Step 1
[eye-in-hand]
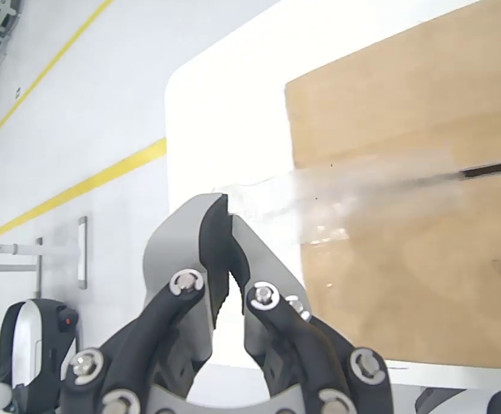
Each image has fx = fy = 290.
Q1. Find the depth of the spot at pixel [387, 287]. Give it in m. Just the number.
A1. 0.21

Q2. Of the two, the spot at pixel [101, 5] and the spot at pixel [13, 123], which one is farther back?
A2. spot at pixel [13, 123]

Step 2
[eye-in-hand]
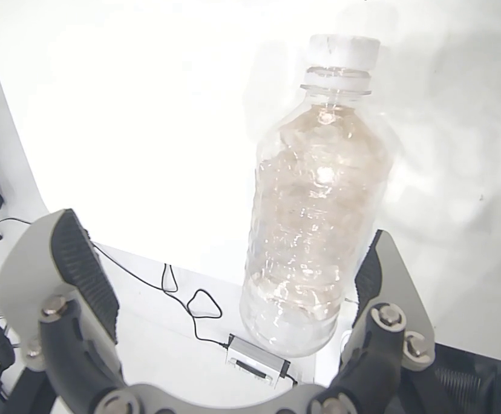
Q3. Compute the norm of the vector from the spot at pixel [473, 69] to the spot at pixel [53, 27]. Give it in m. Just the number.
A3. 0.29

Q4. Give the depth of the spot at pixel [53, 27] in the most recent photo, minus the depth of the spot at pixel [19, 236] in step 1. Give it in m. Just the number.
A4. -2.19

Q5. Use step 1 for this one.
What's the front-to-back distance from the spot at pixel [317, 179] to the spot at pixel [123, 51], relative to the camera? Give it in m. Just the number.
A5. 1.67

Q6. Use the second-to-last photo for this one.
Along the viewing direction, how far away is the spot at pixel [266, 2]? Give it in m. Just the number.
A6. 1.34

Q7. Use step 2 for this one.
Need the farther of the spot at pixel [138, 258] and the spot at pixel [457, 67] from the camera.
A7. spot at pixel [138, 258]

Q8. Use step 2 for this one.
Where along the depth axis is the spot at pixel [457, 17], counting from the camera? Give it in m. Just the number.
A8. 0.14

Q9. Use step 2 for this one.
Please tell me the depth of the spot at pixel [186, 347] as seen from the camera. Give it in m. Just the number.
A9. 1.43

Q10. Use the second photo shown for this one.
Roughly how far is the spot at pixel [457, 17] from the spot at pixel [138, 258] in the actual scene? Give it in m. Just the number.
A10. 1.33

